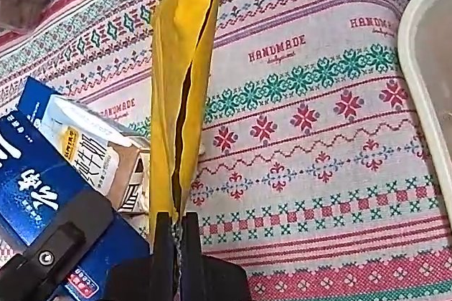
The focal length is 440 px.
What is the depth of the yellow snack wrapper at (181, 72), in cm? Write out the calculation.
Real size ≈ 1.8 cm
Opposite edges: (151, 68), (209, 77)
Apparent size = sqrt((209 - 151)^2 + (77 - 68)^2) = 59 px
Distance = focal length * real size / apparent size = 440 * 1.8 / 59 = 13.4 cm
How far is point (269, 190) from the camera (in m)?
0.27
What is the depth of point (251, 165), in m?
0.28
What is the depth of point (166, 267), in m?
0.10
